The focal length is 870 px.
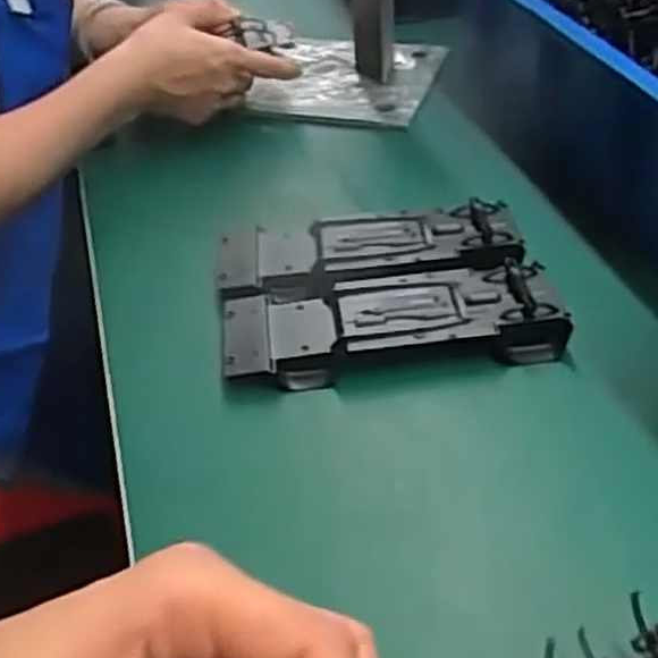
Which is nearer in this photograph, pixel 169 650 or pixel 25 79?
pixel 169 650

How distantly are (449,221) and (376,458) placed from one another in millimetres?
200

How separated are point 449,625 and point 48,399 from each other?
1.528 ft

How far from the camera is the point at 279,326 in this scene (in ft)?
1.681

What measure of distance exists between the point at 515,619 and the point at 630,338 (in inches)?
7.82

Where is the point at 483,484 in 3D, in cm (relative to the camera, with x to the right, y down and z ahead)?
(7.6, 7.6, 41.9)

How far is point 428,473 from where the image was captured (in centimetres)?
42.5

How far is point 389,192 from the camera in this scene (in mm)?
687

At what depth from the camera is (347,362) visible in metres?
0.480

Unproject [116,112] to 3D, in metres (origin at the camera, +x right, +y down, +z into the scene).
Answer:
(-0.166, -0.170, 0.694)

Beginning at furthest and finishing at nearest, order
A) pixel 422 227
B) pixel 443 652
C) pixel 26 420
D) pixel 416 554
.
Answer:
pixel 26 420
pixel 422 227
pixel 416 554
pixel 443 652

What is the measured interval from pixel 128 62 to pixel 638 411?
0.456m

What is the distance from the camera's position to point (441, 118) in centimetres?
69.3

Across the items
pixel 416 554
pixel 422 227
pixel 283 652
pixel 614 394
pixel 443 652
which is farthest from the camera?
pixel 422 227

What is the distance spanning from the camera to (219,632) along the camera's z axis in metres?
0.212

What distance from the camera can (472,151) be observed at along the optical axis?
25.98 inches

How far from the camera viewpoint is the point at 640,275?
0.583m

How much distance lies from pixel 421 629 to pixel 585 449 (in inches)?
5.43

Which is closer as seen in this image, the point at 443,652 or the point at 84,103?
the point at 443,652

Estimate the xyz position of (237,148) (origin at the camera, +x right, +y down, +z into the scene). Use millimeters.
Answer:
(-77, -154, 746)

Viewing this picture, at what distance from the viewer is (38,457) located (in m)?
0.741

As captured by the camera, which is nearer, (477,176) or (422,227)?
(422,227)

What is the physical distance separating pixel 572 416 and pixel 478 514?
3.40 inches
